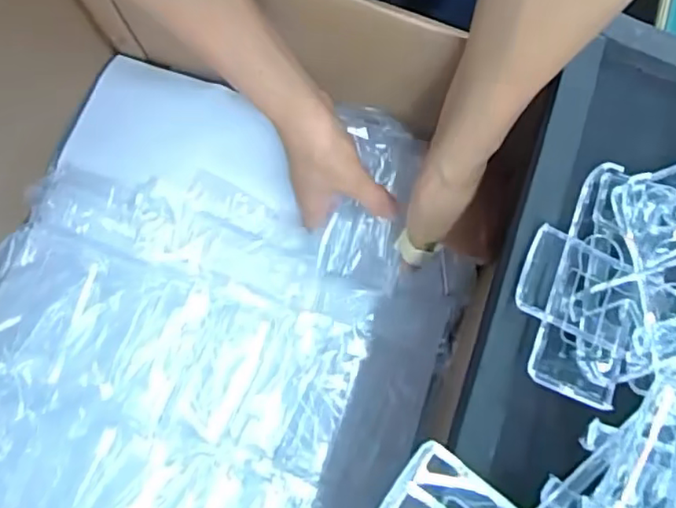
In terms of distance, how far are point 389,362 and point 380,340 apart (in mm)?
22

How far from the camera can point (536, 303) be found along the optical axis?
0.283 metres

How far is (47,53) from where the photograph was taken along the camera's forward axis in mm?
499

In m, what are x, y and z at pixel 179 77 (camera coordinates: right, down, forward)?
(-0.138, -0.155, 0.529)

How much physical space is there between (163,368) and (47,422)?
3.69 inches

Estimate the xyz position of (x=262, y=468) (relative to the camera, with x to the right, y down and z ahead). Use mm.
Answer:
(-57, 163, 489)

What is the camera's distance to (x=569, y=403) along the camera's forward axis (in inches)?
12.14

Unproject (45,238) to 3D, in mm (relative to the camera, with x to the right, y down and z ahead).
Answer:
(-237, -14, 510)

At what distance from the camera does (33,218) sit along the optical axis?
512 mm

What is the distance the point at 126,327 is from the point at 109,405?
59mm

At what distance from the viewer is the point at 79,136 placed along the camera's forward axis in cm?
52.6

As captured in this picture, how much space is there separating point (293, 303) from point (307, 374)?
0.057 m

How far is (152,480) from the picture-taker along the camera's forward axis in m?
0.491

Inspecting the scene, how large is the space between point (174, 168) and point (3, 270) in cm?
15.7

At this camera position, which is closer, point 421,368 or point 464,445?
point 464,445

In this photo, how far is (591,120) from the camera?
30.9 centimetres

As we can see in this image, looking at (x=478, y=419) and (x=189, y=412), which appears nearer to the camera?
(x=478, y=419)

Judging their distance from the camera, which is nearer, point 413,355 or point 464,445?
point 464,445

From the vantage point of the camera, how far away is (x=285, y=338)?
502 mm

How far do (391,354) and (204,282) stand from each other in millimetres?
163

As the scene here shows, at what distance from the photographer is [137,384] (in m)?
0.493
